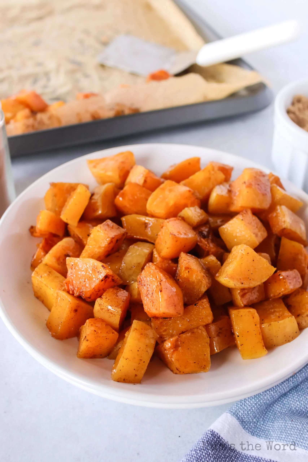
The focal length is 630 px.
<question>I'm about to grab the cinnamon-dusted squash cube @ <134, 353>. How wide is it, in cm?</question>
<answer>1.8</answer>
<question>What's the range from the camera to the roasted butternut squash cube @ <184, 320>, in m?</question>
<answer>0.369</answer>
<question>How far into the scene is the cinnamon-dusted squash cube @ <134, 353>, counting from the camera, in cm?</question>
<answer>35.9</answer>
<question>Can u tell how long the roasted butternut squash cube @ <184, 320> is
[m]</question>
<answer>0.035</answer>
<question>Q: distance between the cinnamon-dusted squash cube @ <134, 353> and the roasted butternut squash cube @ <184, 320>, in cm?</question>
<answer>3.6</answer>
